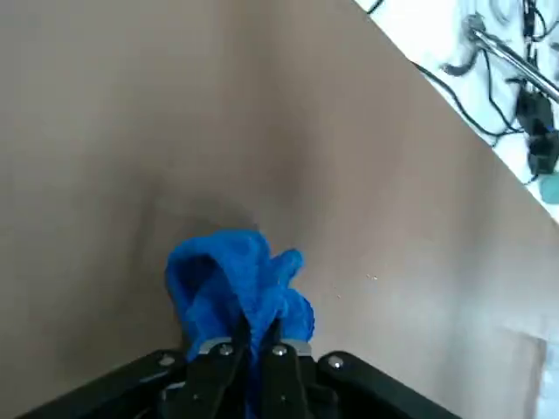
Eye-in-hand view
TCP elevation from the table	7.2 cm
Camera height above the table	19.9 cm
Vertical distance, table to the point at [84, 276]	0.0 cm
